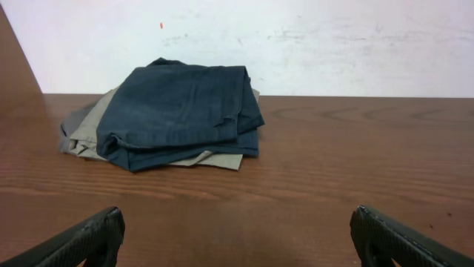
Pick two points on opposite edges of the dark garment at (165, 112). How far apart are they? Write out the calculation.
Physical span: about 25.2 cm
Opposite edges: (101, 120), (256, 101)
Apparent span = sqrt((256 - 101)^2 + (120 - 101)^2) = 156 px
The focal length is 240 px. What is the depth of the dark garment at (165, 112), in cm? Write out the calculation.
Distance = focal length * physical span / apparent span = 240 * 25.2 / 156 = 38.8 cm
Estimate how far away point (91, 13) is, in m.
0.529
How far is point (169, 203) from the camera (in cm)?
31.2
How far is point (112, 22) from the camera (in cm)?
53.8
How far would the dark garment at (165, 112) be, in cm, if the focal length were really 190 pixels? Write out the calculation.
Distance = focal length * physical span / apparent span = 190 * 25.2 / 156 = 30.7 cm
